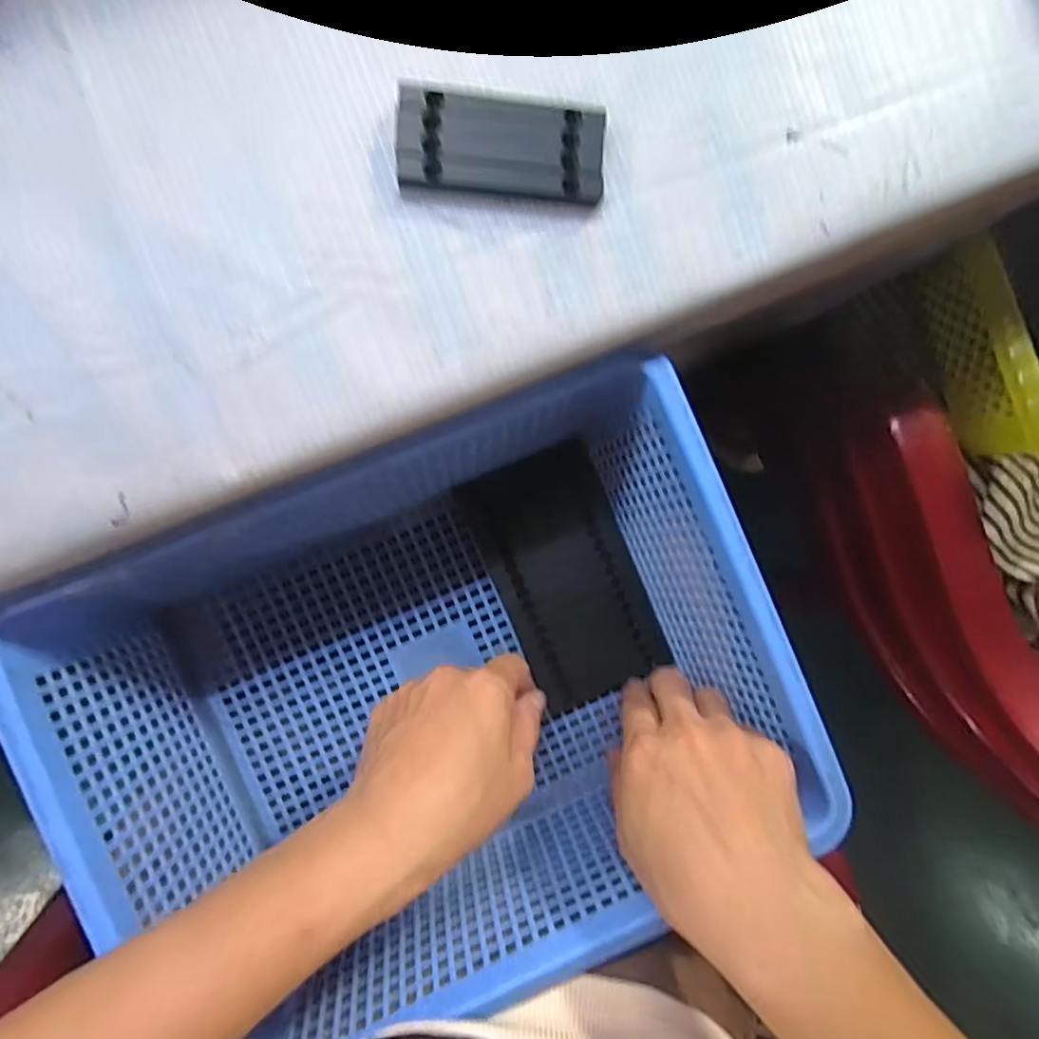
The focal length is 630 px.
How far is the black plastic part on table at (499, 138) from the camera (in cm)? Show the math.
Edge pixels: (395, 134), (604, 155)
Real size ≈ 7.7 cm
Size in pixels = √((604 - 395)² + (155 - 134)²) = 210 px
Depth = focal length × real size / size in pixels = 630 × 7.7 / 210 = 23.1 cm
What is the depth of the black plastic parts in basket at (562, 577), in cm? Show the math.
Edge pixels: (515, 462), (617, 690)
Real size ≈ 14.2 cm
Size in pixels = √((617 - 515)² + (690 - 462)²) = 250 px
Depth = focal length × real size / size in pixels = 630 × 14.2 / 250 = 35.8 cm
